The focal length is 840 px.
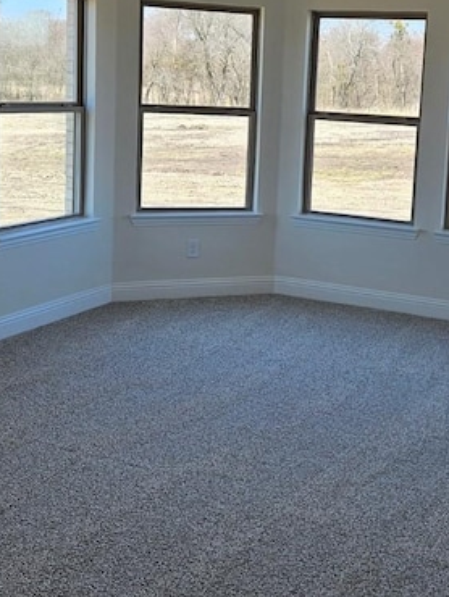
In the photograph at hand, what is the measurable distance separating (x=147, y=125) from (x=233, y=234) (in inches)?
39.9

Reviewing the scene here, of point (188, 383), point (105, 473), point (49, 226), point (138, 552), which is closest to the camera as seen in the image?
point (138, 552)

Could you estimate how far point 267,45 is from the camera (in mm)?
5881

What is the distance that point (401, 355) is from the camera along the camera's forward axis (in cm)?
504

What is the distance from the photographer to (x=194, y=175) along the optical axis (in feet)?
20.0

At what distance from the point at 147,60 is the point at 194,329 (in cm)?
190

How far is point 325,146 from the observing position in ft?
19.9

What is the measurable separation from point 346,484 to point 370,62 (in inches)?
132

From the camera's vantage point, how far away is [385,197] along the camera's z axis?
5922mm

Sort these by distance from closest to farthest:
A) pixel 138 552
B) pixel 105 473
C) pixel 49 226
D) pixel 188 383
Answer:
1. pixel 138 552
2. pixel 105 473
3. pixel 188 383
4. pixel 49 226

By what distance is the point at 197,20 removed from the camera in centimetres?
579

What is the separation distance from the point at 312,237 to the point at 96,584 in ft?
12.3

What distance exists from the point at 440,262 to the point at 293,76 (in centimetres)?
170

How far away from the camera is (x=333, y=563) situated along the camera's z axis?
9.65ft

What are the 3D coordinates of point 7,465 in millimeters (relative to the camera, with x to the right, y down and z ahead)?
(-871, 665, 3638)

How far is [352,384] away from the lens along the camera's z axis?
15.0ft

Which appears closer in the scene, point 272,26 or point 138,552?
point 138,552

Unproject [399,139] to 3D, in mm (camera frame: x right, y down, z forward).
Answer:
(1242, -1126, 5787)

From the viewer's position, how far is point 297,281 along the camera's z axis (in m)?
6.29

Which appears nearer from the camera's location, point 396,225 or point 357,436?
point 357,436

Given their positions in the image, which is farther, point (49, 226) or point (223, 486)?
point (49, 226)

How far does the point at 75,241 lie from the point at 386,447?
2712 mm

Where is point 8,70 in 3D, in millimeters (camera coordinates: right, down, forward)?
(-1269, -1362, 5009)
